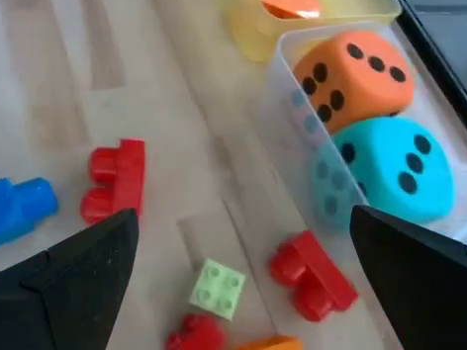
1. Sideways and up-down adjustment to point the claw at the light green block at (216, 294)?
(A) left by 1.5 cm and down by 10.2 cm (B) left by 1.5 cm and up by 10.2 cm
(A)
2. Where does the red two-stud block at (304, 270) lie vertically with respect to the gripper's line of approach, according to the wrist camera?
(A) down by 10.1 cm (B) up by 10.1 cm
(A)
3. How far laterally do the gripper fingers have to travel to be aligned with the red two-stud block at (304, 270)?
(A) right by 5.1 cm (B) left by 5.1 cm
(A)
4. What's the along-axis gap between the gripper tips and the light green block at (216, 294)?
(A) 5.6 cm (B) 8.1 cm (C) 3.9 cm (D) 11.7 cm
(B)
